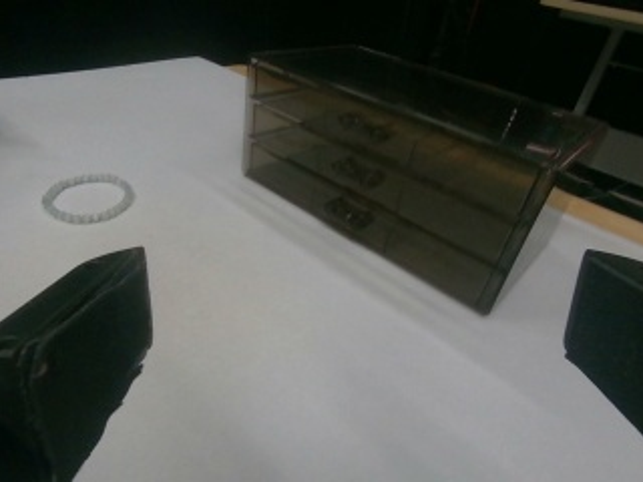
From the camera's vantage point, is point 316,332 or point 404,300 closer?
point 316,332

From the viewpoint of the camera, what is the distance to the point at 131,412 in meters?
0.196

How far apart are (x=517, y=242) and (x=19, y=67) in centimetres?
63.5

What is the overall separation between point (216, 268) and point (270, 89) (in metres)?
0.144

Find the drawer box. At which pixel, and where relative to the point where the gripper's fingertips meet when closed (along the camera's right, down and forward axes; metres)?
(410, 171), offset (0.050, -0.050, 0.164)

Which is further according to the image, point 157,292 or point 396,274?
point 396,274

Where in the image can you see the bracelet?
[89, 199]

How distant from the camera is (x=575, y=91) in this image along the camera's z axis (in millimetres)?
1526

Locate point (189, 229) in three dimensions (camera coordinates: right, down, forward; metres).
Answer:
(-0.094, -0.008, 0.312)

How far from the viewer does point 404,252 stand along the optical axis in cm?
30.2

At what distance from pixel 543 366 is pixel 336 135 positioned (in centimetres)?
19.4

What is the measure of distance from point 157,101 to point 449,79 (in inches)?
12.95

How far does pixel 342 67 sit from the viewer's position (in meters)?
0.369

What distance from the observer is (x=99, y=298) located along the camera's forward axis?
0.224ft

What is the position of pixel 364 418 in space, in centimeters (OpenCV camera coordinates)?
(2.1, 8.6, 21.0)

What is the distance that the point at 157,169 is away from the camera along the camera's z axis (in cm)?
37.6

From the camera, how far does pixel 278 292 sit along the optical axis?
0.897 feet

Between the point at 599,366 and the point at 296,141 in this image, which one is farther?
the point at 296,141

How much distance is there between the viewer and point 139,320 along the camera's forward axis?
0.261 ft
